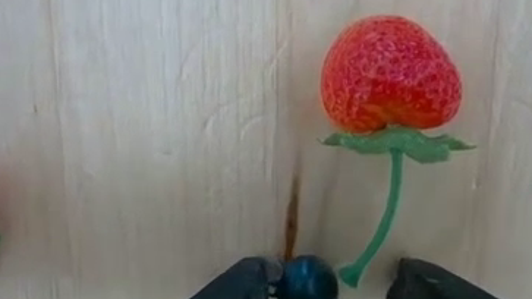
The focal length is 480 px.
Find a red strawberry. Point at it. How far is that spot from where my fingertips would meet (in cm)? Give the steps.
Where the fingertips would meet: at (319, 273), depth ≈ 11.0 cm
Red strawberry: at (390, 82), depth ≈ 8.1 cm
Forward = object depth - fingertip depth = 8.1 - 11.0 = -2.9 cm
Right of the fingertips ≈ 1.0 cm
Down from the fingertips ≈ -3.7 cm
Distance = sqrt(forward^2 + right^2 + down^2) = sqrt((-2.9)^2 + 1.0^2 + (-3.7)^2) = 4.8 cm
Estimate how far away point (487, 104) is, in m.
0.096
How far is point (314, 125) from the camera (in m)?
0.097
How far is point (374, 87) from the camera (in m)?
0.082
